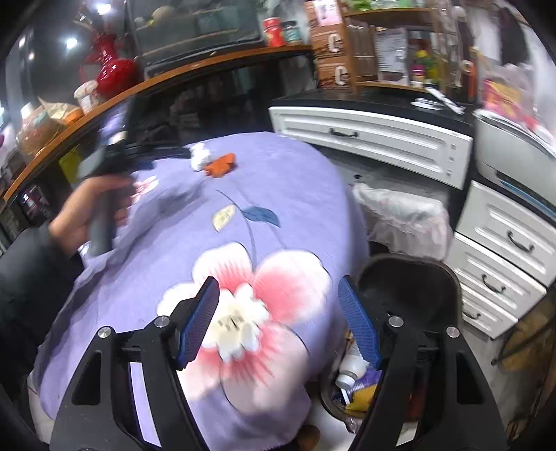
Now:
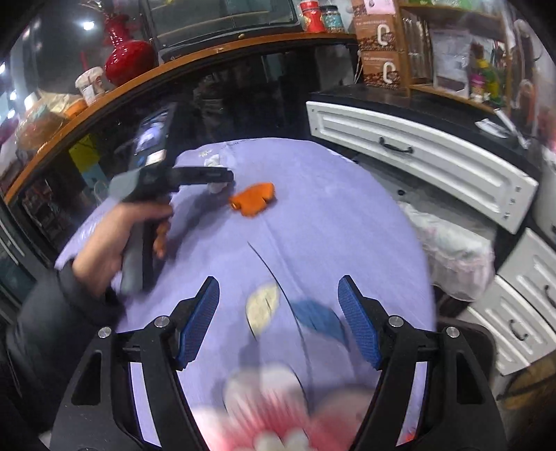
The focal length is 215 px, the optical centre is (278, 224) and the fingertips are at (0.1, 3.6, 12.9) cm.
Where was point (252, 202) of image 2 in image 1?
[219, 167]
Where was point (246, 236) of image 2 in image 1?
[215, 186]
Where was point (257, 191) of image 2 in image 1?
[222, 160]
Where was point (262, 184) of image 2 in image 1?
[226, 155]
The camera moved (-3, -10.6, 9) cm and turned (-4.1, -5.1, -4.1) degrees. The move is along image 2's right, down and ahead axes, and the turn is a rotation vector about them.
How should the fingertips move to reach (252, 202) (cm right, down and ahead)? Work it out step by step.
In image 1: (219, 167)
Lens distortion: too large to triangulate
Depth by eye ≈ 27.2 cm
Right of the camera = (x - centre x) × depth / focal length = (252 - 278) × 27.2 / 215 = -3.3 cm
Down from the camera = (y - centre y) × depth / focal length = (202 - 224) × 27.2 / 215 = -2.8 cm
Offset = (right, down, depth) - fingertips = (-3.3, -2.8, 27.2) - (0.1, 3.6, 12.9) = (-3.4, -6.4, 14.3) cm
Is that point where the fingertips would close? no
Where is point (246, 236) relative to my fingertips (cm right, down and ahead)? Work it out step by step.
In image 1: (215, 186)
Lens distortion: small
With the camera's turn undone = (215, 186) rotated by (4.1, 5.1, 4.1) degrees = (238, 167)
Parallax in y = 167 - 236 = -69 px
Pixels from centre = 167 - 224 = -57 px
Depth = (focal length × move down - pixels from centre × move ahead) / parallax = (215 × (-10.6) - (-57) × 9) / (-69) = (-2279 - (-513)) / (-69) = -1766 / (-69) = 25.6 cm
Right of the camera = (x - centre x) × depth / focal length = (246 - 278) × 25.6 / 215 = -3.8 cm
Down from the camera = (y - centre y) × depth / focal length = (236 - 224) × 25.6 / 215 = 1.4 cm
Offset = (right, down, depth) - fingertips = (-3.8, 1.4, 25.6) - (0.1, 3.6, 12.9) = (-3.9, -2.2, 12.7) cm
Is that point where the fingertips would close? no
